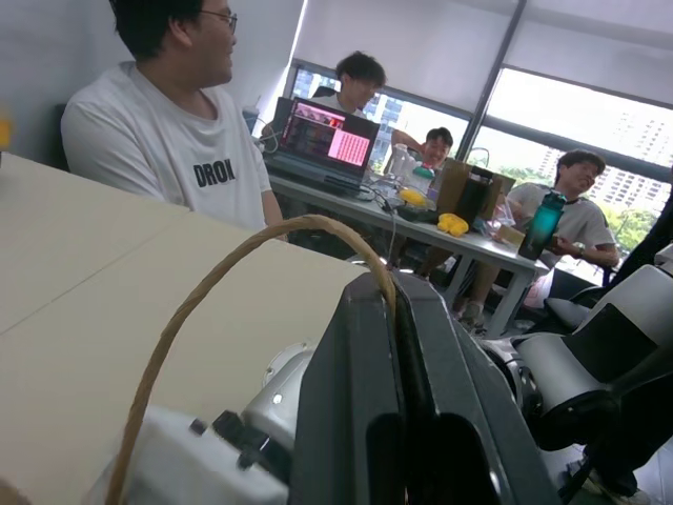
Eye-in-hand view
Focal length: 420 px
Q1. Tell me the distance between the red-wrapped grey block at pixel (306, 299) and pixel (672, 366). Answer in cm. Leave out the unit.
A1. Not in frame.

Q2. Of pixel (503, 344) and pixel (184, 182), which one is farther from the camera?
A2. pixel (184, 182)

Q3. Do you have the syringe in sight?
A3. No.

Q4. Determine whether pixel (163, 39) or pixel (364, 136) is closer to the camera.
A4. pixel (163, 39)

